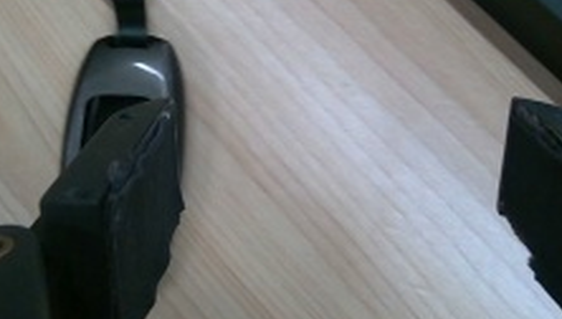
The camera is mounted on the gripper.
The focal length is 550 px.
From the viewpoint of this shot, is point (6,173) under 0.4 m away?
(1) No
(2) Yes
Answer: 2
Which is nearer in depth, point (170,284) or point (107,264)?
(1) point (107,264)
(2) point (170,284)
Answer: 1
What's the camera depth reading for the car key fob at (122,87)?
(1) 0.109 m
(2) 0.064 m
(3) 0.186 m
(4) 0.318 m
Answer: 3
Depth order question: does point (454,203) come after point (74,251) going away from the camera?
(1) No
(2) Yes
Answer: 2
